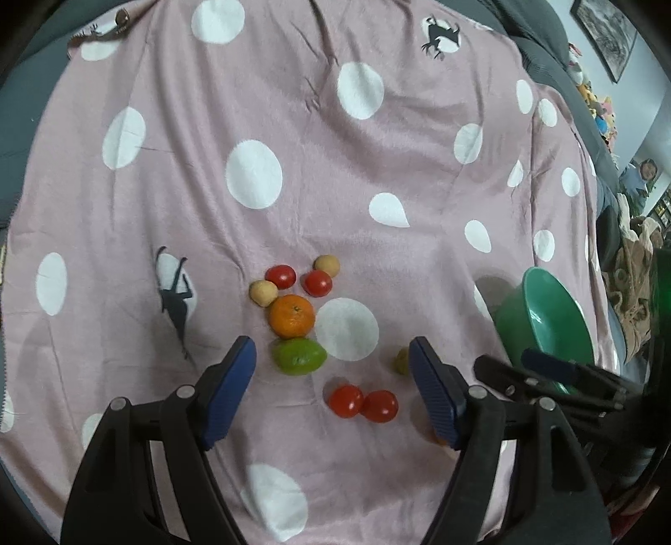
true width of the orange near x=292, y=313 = 4.1 cm
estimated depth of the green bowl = 32.9 cm
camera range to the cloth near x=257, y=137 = 22.9 cm
